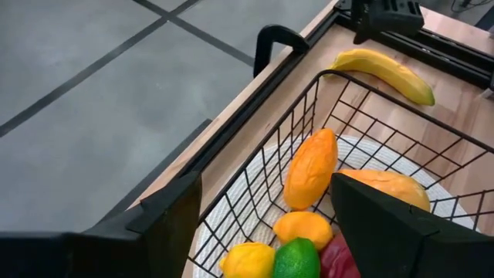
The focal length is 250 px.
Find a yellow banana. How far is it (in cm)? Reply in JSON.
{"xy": [366, 61], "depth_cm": 44.2}
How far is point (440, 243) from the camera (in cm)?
5.4
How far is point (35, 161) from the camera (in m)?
1.231
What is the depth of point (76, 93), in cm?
144.2
